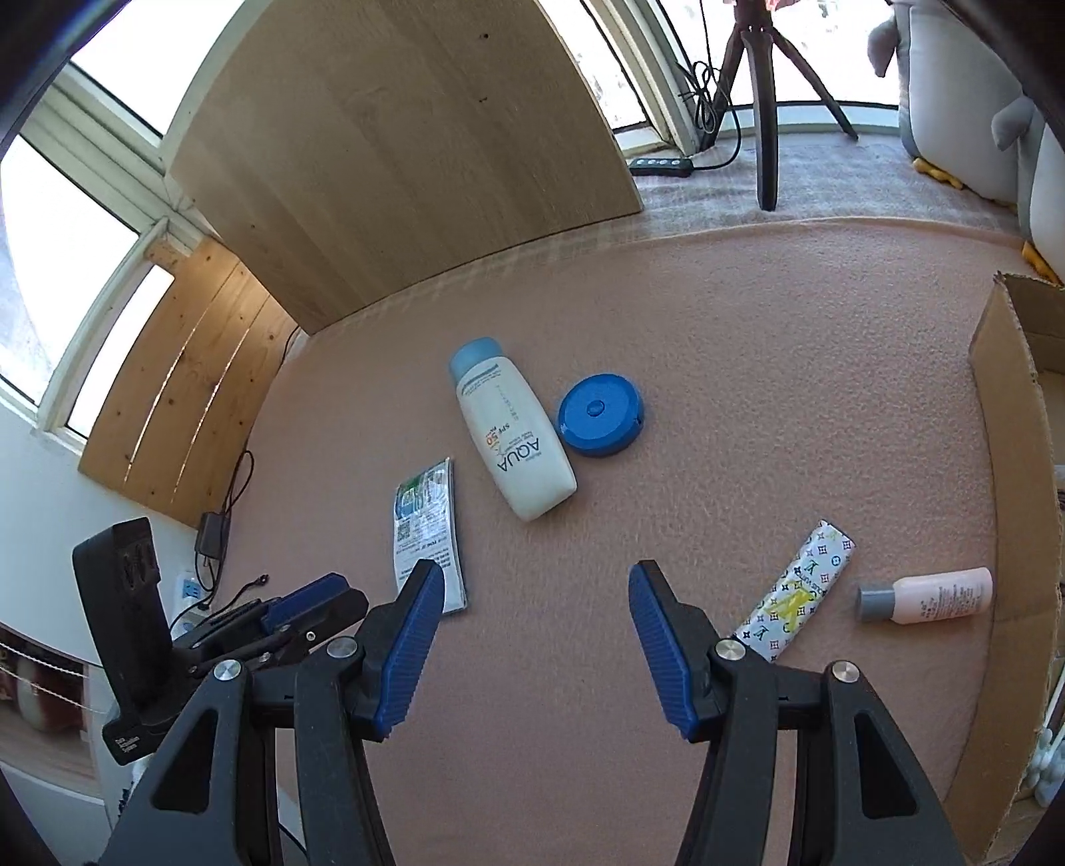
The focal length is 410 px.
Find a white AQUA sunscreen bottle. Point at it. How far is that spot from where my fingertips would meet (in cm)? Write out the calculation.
Where the fingertips would meet: at (538, 575), depth: about 12.9 cm
White AQUA sunscreen bottle: at (516, 440), depth: about 23.0 cm
Ahead = object depth - fingertip depth = 23.0 - 12.9 = 10.1 cm
Right of the fingertips: about -1.2 cm
Down from the fingertips: about -4.9 cm
Straight-line distance = sqrt(ahead^2 + right^2 + down^2) = sqrt(10.1^2 + (-1.2)^2 + (-4.9)^2) = 11.3 cm
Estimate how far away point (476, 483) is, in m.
0.268
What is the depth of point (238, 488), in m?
0.503
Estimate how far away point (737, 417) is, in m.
0.196
